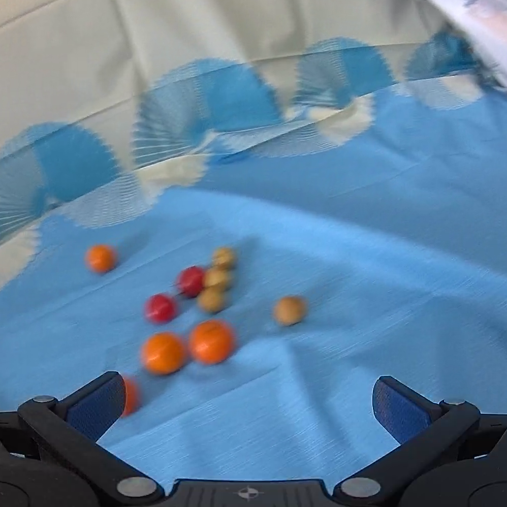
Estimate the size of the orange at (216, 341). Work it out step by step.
True size ≈ 3.9 cm
Edges: (189, 341), (234, 341)
Size in the image = 234 − 189 = 45 px
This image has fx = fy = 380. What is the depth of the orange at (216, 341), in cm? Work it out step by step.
Depth = focal length × true size ÷ size in the image = 380 × 3.9 ÷ 45 = 32.9 cm
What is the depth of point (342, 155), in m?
0.508
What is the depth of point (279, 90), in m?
0.571
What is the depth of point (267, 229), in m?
0.412
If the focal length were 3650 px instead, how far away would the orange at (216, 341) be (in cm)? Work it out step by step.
Depth = focal length × true size ÷ size in the image = 3650 × 3.9 ÷ 45 = 316.3 cm
